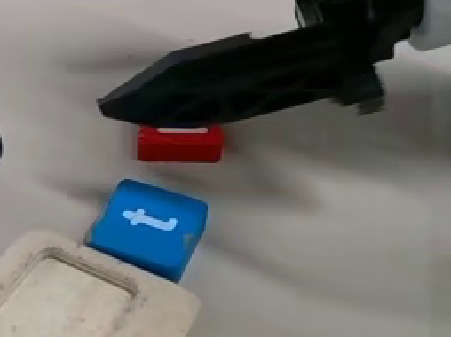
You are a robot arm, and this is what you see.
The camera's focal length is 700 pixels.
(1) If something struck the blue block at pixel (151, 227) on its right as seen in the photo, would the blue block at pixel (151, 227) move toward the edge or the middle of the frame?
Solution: the edge
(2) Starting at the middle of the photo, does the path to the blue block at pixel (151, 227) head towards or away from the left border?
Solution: towards
